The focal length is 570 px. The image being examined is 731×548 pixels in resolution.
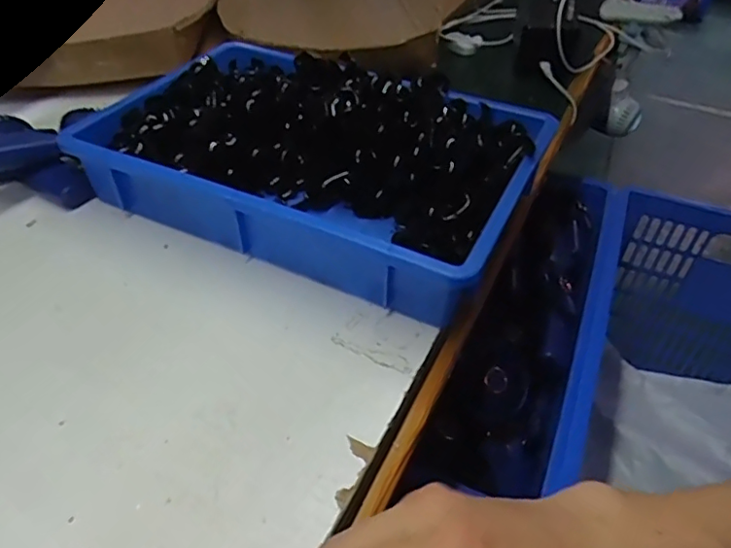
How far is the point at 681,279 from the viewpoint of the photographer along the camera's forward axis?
1072 mm

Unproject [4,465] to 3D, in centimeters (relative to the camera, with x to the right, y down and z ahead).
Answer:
(-24.8, 13.2, 38.9)

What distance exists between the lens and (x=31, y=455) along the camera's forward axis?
0.395 m

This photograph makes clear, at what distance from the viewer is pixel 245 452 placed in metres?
0.399

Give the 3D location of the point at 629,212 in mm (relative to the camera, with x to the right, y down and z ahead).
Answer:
(471, -110, 1014)

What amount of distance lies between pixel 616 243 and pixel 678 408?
45.6cm

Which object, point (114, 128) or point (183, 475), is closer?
point (183, 475)

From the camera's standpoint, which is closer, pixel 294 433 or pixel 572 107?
pixel 294 433

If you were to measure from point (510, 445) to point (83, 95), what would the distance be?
28.78 inches

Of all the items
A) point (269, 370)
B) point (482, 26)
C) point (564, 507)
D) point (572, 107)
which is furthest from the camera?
point (482, 26)

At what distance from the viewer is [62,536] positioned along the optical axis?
1.162 ft

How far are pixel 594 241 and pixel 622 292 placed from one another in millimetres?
258

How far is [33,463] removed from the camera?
1.279 ft

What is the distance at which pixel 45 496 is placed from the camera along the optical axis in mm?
372

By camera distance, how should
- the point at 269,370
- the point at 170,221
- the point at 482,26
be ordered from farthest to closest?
1. the point at 482,26
2. the point at 170,221
3. the point at 269,370

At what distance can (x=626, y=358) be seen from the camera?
3.974 feet

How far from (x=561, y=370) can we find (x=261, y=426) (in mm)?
422

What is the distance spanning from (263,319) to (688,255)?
86.7 cm

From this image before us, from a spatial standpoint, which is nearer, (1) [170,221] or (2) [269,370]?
(2) [269,370]

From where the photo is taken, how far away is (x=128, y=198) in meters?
0.579

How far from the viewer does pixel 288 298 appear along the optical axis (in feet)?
1.680

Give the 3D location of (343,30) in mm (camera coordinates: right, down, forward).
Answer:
(-41, -459, 1072)

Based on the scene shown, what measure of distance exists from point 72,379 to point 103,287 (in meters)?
0.115
